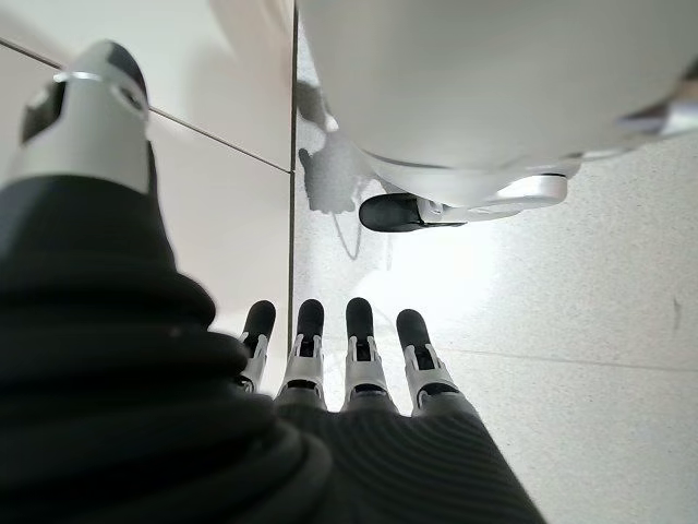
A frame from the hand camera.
The spot at [617, 241] has a depth from the camera of 0.542 metres.
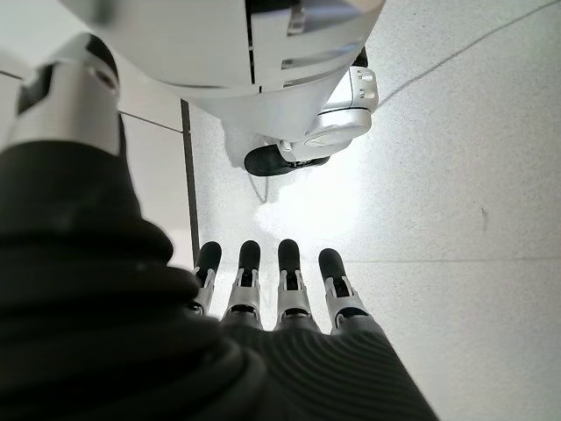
The spot at [430, 213] has a depth from the camera of 0.588 metres.
